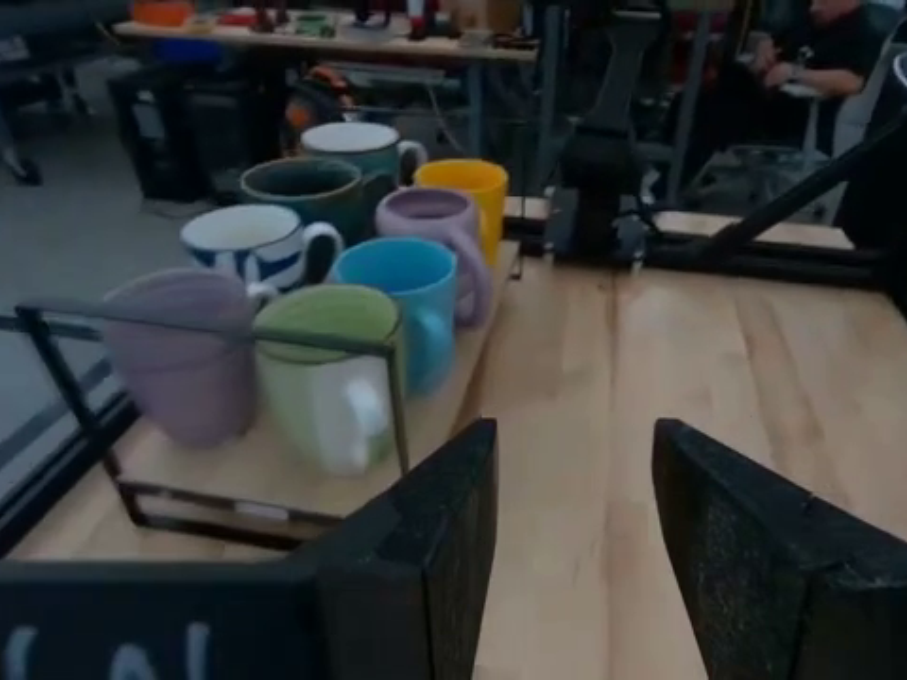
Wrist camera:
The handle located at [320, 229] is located 43 cm from the end effector's fingertips.
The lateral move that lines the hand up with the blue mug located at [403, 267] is 11 cm to the left.
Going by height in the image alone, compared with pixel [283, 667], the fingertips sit higher.
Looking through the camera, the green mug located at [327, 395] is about 34 cm away.
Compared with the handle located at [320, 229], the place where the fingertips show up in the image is lower.
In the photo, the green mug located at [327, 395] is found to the left of the gripper.
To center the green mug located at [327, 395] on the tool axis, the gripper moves 12 cm to the left and 9 cm down.
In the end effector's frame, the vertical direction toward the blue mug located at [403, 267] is down.
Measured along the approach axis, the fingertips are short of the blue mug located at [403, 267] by 36 cm.
